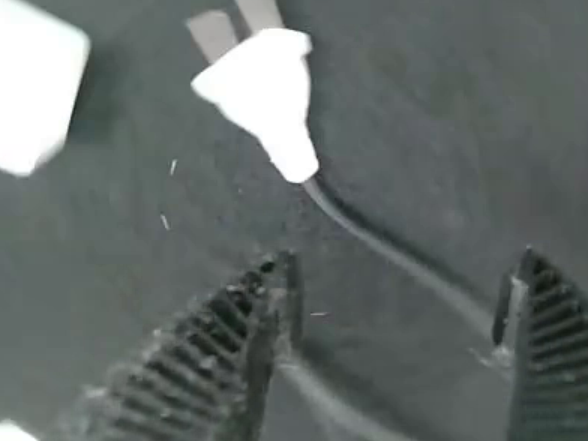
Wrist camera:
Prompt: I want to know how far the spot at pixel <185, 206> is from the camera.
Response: 203 millimetres.

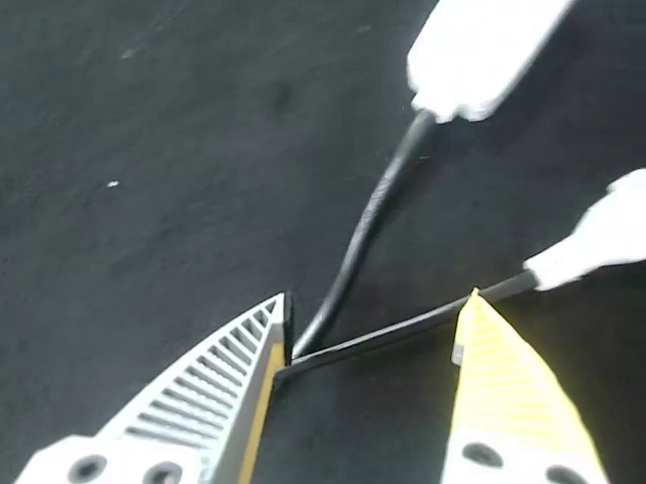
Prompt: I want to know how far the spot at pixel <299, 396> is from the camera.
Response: 143 millimetres.

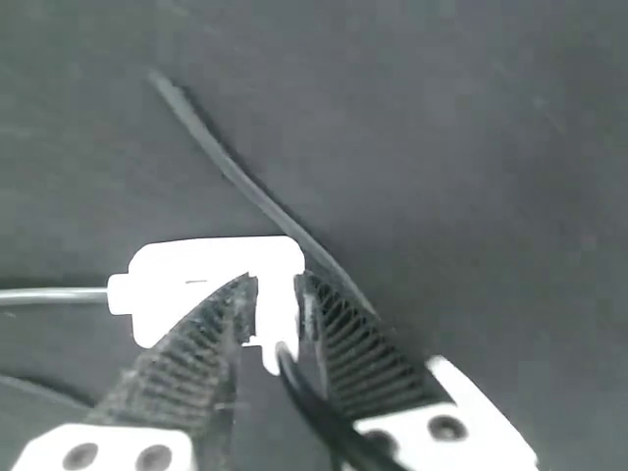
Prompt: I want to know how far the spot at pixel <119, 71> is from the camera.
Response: 123 millimetres.

